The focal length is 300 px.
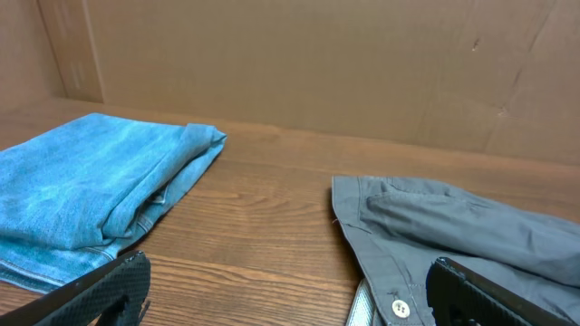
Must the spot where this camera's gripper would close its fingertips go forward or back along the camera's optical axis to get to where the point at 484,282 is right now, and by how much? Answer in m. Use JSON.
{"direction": "back", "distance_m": 0.022}

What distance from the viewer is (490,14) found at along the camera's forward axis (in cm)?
49.5

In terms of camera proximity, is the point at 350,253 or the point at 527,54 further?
the point at 527,54

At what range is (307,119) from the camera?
2.007 ft

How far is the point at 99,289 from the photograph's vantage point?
0.232 ft

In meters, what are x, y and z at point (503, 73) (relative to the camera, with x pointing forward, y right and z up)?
(0.539, 0.392, 0.168)

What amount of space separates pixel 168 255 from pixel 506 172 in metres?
0.59

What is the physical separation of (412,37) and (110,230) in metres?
0.54

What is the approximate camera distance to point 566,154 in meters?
0.61

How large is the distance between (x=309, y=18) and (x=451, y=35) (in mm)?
253

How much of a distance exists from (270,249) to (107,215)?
0.16 meters

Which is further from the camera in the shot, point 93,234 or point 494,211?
point 494,211

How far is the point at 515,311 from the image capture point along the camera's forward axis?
62mm

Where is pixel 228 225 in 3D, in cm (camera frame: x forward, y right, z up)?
(35.1, -7.5, -7.4)

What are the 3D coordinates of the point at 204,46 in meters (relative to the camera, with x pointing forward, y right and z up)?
(0.555, -0.165, 0.223)

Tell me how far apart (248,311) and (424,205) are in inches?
8.35

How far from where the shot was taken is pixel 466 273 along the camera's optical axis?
0.08 metres

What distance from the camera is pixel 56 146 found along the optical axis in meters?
0.39

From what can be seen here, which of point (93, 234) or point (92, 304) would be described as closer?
point (92, 304)

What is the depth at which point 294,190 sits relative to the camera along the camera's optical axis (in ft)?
1.40

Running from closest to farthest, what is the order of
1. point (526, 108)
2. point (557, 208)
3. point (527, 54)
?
point (557, 208) → point (527, 54) → point (526, 108)

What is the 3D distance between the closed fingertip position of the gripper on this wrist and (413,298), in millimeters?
204

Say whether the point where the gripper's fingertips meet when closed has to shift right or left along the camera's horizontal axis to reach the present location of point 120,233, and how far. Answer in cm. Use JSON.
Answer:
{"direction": "left", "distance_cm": 15.4}

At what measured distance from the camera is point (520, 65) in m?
0.53

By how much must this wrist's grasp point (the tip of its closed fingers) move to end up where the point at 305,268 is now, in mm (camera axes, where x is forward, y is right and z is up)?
(213, 16, -76)

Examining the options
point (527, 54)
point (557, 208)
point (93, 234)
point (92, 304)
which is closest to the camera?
point (92, 304)

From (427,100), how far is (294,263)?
17.19 inches
